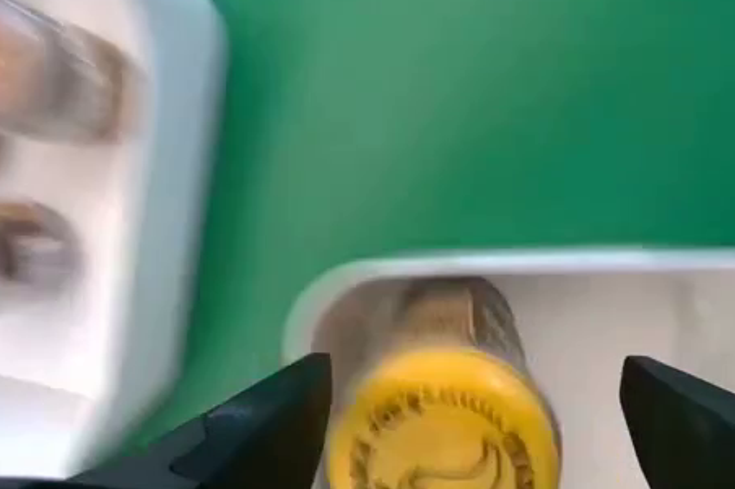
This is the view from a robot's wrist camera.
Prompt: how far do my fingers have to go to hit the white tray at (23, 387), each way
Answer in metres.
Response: 0.187 meters left, 0.068 meters down, 0.109 meters forward

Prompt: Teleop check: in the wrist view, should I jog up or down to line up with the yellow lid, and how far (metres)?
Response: 0.012 meters down

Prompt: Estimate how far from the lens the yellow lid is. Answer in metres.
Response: about 0.109 meters

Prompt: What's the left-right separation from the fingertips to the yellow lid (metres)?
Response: 0.004 meters left

